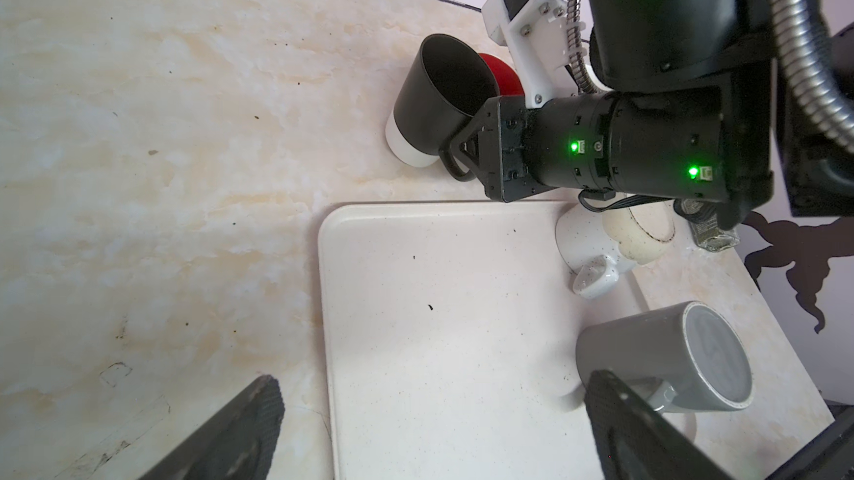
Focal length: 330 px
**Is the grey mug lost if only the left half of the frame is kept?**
yes

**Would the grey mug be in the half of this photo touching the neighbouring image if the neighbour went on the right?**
yes

